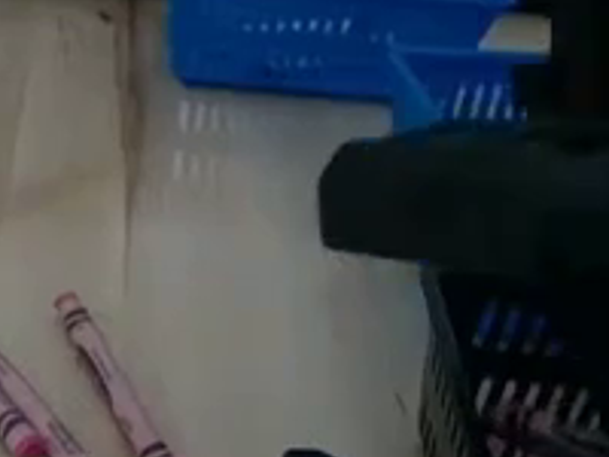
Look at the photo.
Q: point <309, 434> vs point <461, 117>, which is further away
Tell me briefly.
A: Of point <309, 434> and point <461, 117>, the more remote from the camera is point <461, 117>.
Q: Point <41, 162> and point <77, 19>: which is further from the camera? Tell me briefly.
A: When point <41, 162> and point <77, 19> are compared by camera distance, the farther is point <77, 19>.
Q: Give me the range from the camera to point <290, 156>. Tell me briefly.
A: Point <290, 156> sits 0.435 metres from the camera.
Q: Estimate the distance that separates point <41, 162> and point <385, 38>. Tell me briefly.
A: The Euclidean distance from point <41, 162> to point <385, 38> measures 0.167 metres.
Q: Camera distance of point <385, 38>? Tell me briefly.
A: The distance between the lens and point <385, 38> is 0.468 metres.
